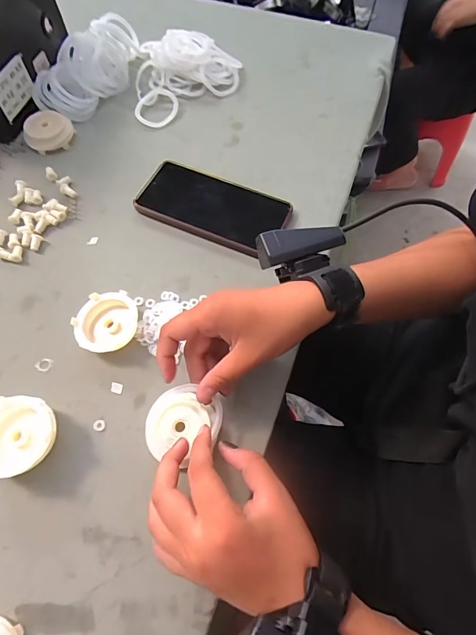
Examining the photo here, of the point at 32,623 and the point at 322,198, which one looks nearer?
the point at 32,623

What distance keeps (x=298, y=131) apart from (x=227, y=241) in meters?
0.207

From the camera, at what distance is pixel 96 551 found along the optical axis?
264mm

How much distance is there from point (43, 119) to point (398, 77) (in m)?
0.942

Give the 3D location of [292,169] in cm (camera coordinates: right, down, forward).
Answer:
(6.7, -18.1, 43.3)

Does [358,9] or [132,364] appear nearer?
[132,364]

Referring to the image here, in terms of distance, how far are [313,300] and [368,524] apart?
9.16 inches

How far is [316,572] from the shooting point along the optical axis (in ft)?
0.688

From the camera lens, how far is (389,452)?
0.336 meters

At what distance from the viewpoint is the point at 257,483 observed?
0.767ft

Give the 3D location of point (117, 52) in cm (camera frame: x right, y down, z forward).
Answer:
(-16.7, -36.8, 49.1)

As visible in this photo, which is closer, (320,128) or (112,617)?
(112,617)

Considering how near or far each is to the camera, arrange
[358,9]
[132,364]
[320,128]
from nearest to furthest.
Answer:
[132,364]
[320,128]
[358,9]

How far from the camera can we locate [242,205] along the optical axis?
40.3cm

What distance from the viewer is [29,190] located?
1.327ft

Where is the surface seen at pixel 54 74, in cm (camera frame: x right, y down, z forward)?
(-23.6, -31.3, 45.5)

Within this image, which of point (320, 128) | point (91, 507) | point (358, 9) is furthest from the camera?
point (358, 9)

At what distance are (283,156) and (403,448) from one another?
35.7cm

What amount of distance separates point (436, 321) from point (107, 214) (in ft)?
1.206

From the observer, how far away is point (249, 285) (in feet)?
1.201

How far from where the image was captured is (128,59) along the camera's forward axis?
0.500 meters

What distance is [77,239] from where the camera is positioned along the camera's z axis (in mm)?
387

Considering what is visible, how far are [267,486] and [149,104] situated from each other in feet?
1.607
